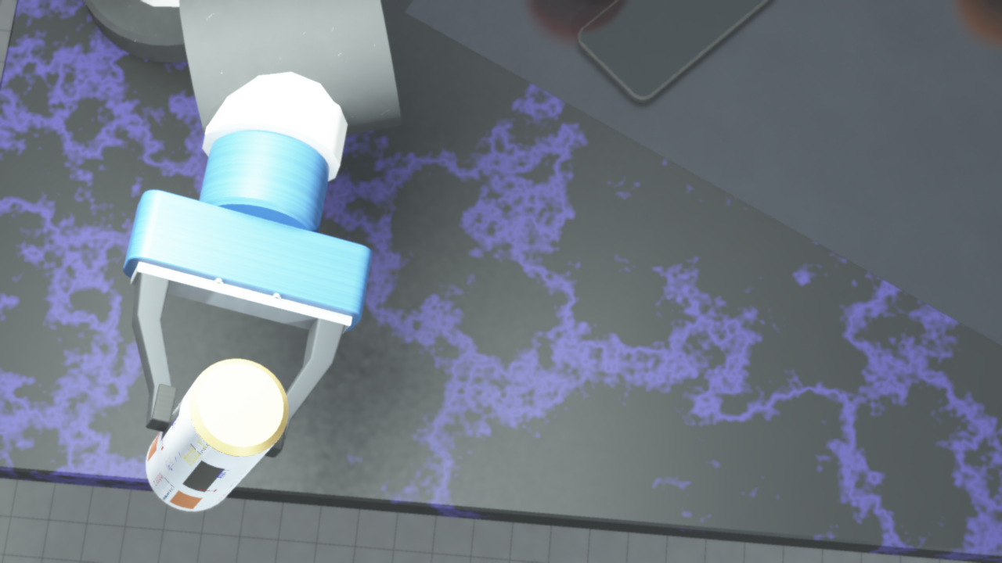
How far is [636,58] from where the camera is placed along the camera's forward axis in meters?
1.367

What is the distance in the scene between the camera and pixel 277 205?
105.7 centimetres

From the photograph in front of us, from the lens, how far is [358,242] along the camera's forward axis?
4.353 feet

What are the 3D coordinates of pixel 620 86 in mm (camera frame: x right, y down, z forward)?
(87, -143, 1365)

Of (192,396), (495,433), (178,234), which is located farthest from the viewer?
(495,433)

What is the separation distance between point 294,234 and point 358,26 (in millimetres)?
127

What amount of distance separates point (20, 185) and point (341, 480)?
32.3 centimetres

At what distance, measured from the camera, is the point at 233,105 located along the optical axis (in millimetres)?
1078

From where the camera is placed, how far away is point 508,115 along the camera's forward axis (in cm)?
136.1

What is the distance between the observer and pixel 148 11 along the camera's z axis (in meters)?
1.353

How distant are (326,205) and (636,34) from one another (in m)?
0.262

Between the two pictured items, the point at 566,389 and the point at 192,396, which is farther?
the point at 566,389

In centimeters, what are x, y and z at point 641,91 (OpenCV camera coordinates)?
(10.2, -13.8, 135.7)

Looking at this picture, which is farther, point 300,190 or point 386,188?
point 386,188

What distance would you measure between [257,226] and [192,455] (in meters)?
0.147

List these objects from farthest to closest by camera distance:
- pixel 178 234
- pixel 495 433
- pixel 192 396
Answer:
1. pixel 495 433
2. pixel 178 234
3. pixel 192 396

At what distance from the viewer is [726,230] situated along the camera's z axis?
132.9cm

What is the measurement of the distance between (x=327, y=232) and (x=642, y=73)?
25.8cm

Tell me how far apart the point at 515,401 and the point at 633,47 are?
0.928 ft

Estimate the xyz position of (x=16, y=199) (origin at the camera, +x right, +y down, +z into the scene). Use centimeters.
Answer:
(-34.9, -5.9, 134.0)

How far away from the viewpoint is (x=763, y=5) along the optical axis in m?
1.385

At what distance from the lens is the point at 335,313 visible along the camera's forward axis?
1072 millimetres
